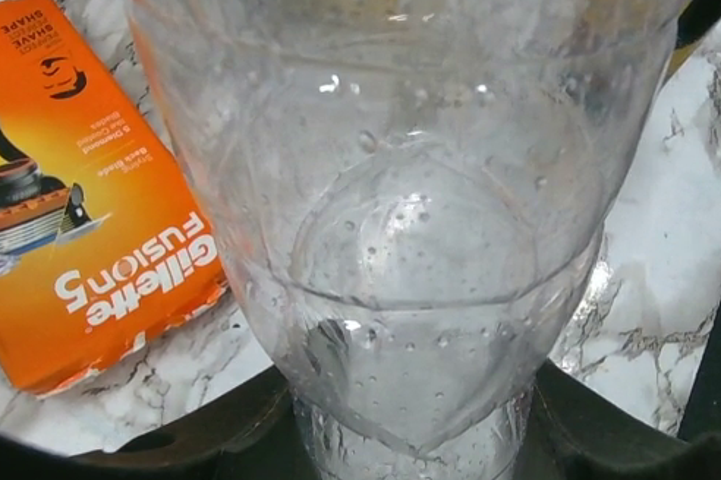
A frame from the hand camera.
Is 90 millimetres more than the distance from the fingertips to the orange razor box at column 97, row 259?
[a] Yes
[b] No
[b] No

